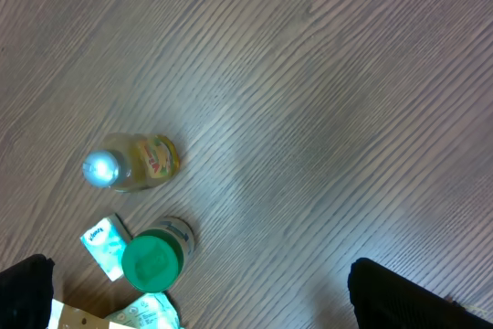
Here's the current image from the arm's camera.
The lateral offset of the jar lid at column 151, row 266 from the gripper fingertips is 64mm to the left.
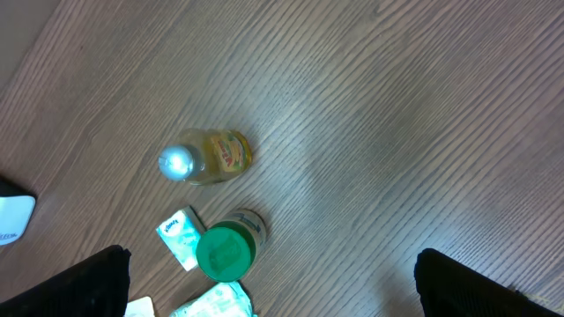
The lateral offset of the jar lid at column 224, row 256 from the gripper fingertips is 64mm to the left.
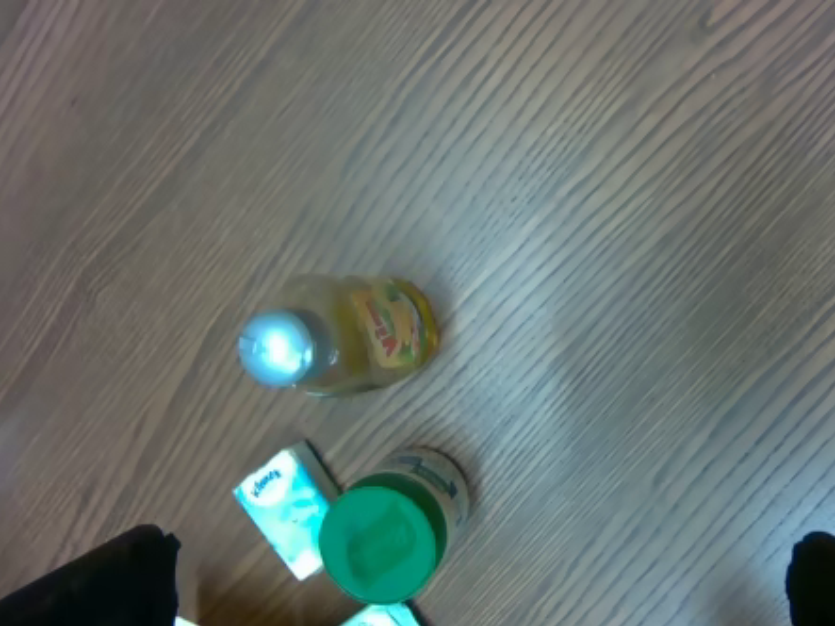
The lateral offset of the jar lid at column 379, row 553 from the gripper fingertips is 64mm to the left.
